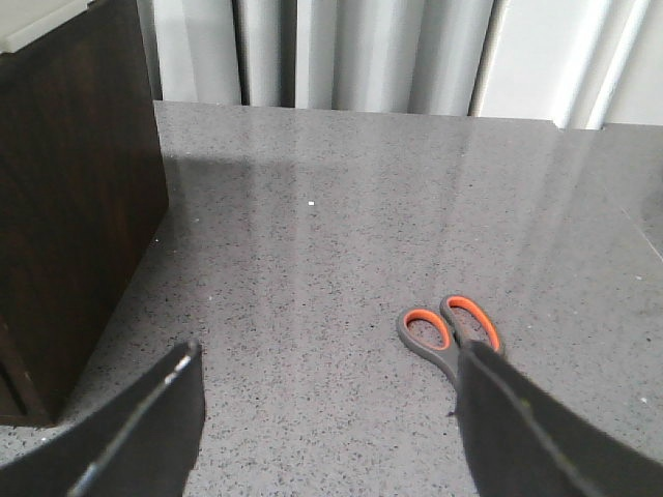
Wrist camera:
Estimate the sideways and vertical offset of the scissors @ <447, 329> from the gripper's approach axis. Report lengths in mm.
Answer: right 90mm and down 135mm
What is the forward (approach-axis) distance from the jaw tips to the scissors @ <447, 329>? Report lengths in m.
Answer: 0.245m
